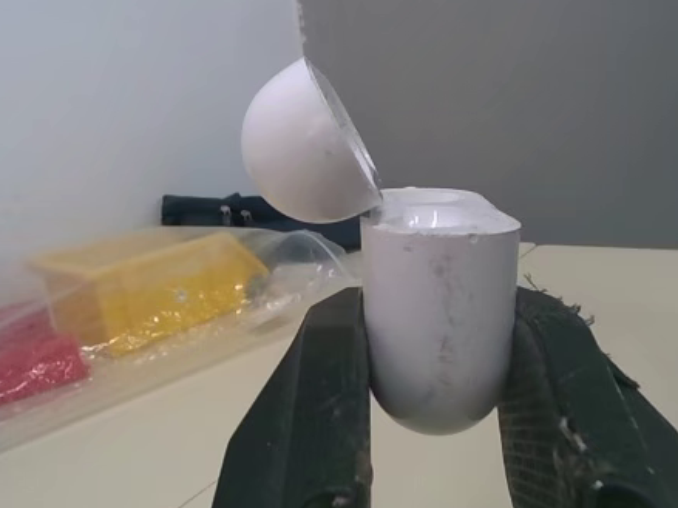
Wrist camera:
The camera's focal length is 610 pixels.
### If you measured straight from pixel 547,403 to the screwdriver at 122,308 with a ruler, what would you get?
not found

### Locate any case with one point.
440,301

